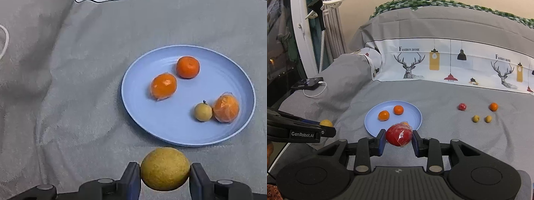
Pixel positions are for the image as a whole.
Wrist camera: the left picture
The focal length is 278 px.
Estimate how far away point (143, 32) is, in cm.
54.4
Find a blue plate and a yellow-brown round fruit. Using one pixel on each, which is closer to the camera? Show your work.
Blue plate: pixel (137, 92), depth ≈ 42.7 cm
Yellow-brown round fruit: pixel (165, 169), depth ≈ 13.9 cm
Depths: 13.9 < 42.7
Closer: yellow-brown round fruit
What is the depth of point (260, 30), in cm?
56.3
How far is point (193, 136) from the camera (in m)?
0.386
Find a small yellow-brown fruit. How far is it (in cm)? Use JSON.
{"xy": [203, 111], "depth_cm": 39.2}
